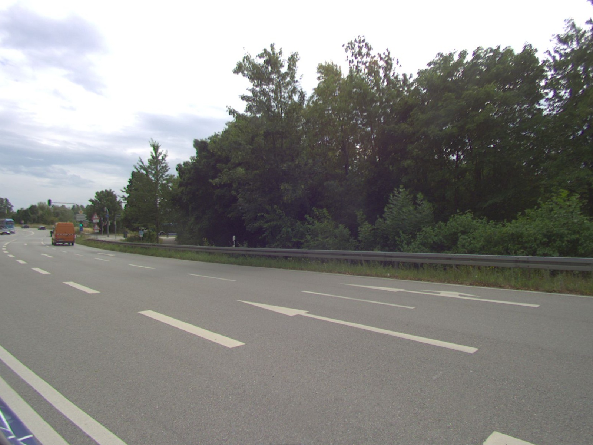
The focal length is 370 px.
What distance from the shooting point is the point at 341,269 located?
44.7ft

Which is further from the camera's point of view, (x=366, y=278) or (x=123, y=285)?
(x=366, y=278)

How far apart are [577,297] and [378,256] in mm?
5737

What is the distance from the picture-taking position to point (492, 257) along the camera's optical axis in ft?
34.0

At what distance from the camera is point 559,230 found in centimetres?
1063

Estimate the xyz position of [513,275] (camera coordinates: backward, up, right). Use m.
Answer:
(-10.17, -1.39, 5.89)

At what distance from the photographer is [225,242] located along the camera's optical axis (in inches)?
1355

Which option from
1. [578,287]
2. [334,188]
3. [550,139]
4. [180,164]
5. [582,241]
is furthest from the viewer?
[180,164]

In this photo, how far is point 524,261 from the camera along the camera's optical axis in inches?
386

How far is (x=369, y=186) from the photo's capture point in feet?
80.0

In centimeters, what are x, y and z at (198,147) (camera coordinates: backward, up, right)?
(-3158, 631, -847)

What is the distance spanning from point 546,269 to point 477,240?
8.08ft

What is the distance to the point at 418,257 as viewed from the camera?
39.1ft

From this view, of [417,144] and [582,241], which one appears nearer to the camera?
[582,241]

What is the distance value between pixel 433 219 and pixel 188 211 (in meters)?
26.4

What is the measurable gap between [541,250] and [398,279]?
4.01m

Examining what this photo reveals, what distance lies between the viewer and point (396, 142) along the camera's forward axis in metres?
20.2

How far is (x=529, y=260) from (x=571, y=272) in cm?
187

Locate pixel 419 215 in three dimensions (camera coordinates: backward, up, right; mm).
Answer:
(-13876, 249, 4575)

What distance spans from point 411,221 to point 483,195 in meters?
6.54

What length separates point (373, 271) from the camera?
12793 millimetres

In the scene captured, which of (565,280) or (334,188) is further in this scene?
(334,188)

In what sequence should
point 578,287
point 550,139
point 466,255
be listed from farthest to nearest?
point 550,139 > point 466,255 > point 578,287
